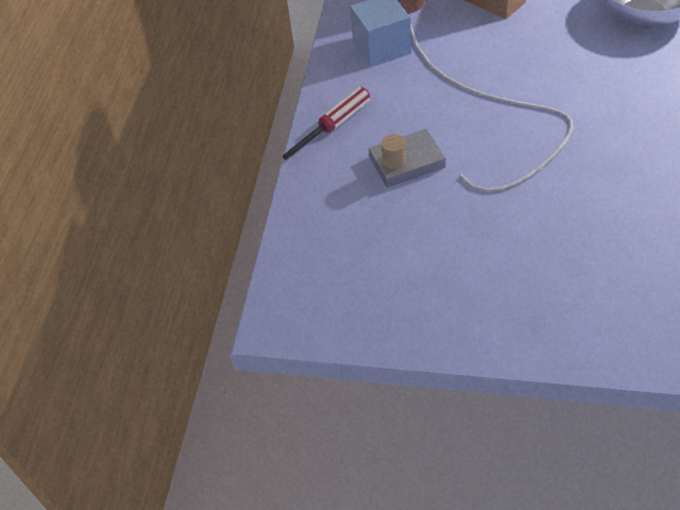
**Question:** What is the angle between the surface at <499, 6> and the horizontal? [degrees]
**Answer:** 90

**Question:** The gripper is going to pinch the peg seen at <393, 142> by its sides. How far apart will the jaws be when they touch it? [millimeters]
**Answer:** 27

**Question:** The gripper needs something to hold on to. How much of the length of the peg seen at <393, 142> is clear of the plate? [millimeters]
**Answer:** 29

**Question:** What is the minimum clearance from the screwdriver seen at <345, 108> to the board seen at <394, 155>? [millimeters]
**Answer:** 58

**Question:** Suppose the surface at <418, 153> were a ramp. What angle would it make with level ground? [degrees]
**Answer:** 0

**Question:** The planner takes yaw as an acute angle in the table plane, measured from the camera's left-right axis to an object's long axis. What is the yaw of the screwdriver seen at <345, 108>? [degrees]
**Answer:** 47

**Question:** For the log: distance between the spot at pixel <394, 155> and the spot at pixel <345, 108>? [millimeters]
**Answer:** 116

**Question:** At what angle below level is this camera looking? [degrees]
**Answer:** 52

